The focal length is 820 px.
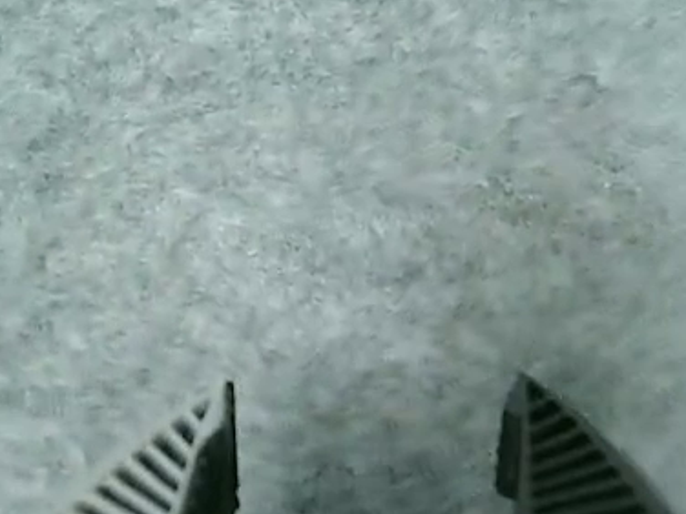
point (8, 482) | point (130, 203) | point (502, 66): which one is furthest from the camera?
point (502, 66)

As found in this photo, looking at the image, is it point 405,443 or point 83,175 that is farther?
point 83,175

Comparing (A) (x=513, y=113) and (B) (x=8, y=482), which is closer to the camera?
(B) (x=8, y=482)

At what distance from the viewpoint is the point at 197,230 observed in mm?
182

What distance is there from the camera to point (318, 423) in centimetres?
16.5

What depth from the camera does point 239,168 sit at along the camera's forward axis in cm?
19.0

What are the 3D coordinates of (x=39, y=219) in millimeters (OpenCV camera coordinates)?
(-67, -8, 181)

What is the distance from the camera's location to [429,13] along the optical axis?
21.5 centimetres

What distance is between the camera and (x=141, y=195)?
0.185 m

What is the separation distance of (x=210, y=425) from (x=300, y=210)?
8.2 centimetres

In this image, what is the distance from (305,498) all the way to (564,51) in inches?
5.08

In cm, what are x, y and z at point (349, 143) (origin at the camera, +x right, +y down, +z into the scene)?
(0.1, -2.7, 19.4)

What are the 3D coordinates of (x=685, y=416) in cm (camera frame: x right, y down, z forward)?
(7.0, 3.3, 17.0)

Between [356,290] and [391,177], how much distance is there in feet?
0.098

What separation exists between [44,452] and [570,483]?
0.105 meters

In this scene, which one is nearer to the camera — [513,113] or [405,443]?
[405,443]

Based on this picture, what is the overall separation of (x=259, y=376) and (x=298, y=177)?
0.048 meters

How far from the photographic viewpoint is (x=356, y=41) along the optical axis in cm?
20.9

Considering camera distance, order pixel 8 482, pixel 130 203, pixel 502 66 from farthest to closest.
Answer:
1. pixel 502 66
2. pixel 130 203
3. pixel 8 482

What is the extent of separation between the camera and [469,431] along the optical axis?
6.52 inches

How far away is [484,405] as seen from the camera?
6.63 inches

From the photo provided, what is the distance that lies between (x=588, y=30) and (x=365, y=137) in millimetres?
68

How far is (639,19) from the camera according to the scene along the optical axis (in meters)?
0.218
